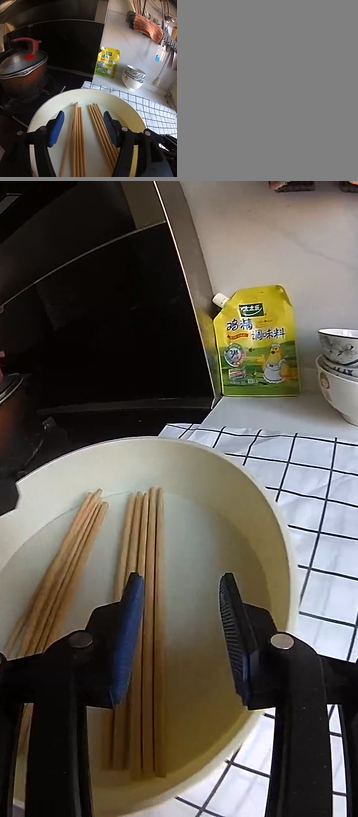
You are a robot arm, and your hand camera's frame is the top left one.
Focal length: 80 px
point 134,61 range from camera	439 millimetres
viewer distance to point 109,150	165 millimetres
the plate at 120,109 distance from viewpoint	248 millimetres
